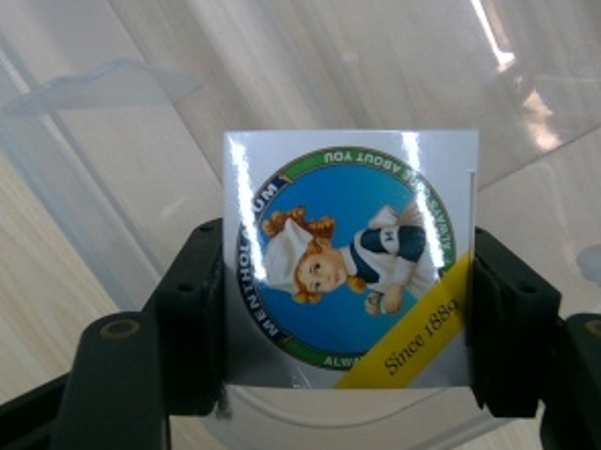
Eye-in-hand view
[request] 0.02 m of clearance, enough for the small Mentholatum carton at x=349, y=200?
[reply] no
